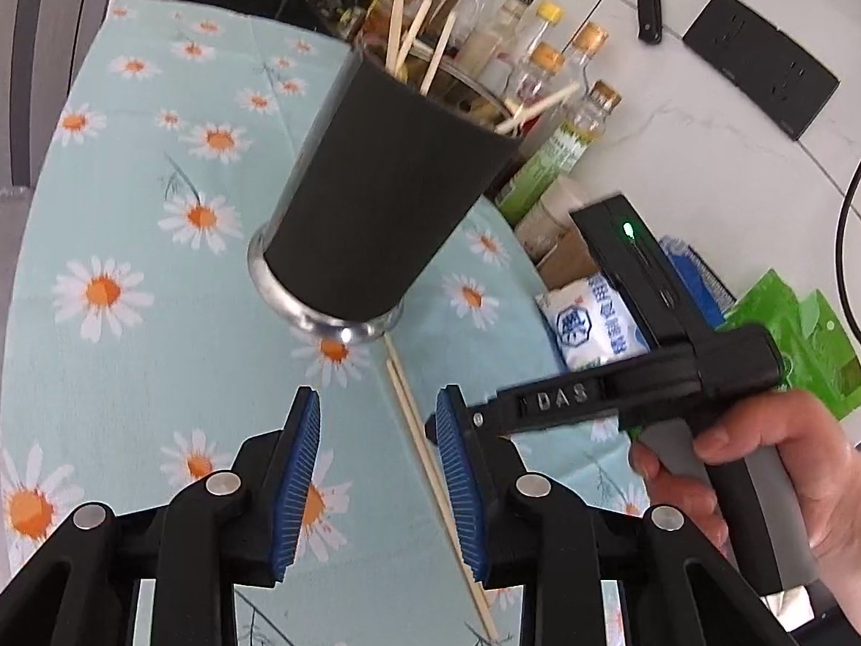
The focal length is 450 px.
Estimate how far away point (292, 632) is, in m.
0.163
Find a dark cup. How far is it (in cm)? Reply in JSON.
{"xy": [393, 169], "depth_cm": 21.6}
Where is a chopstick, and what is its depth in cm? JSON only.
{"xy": [397, 377], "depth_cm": 29.7}
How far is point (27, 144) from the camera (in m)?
1.043
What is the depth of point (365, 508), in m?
0.226
